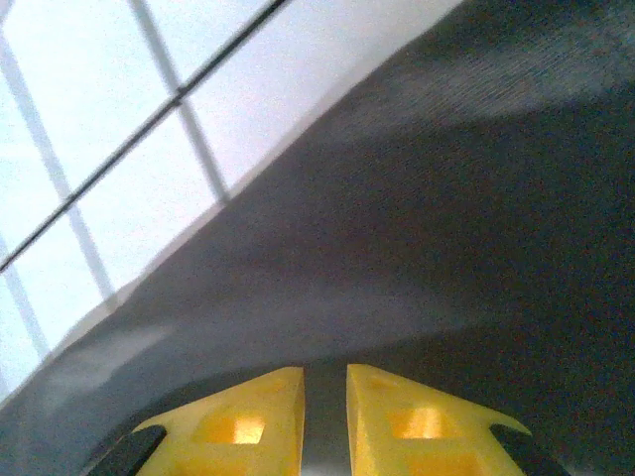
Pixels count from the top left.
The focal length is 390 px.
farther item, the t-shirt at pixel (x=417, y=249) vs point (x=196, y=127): point (x=196, y=127)
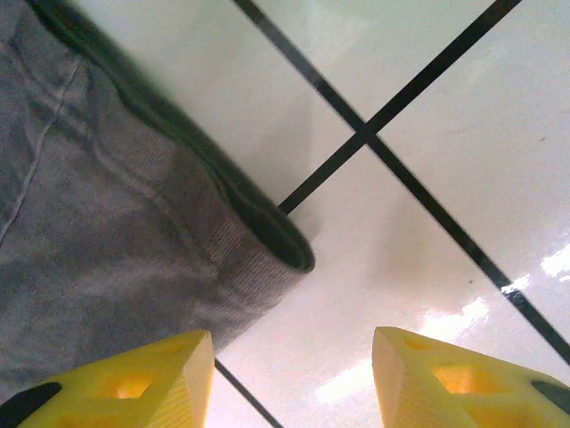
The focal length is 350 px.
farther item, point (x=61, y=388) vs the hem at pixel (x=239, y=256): hem at pixel (x=239, y=256)
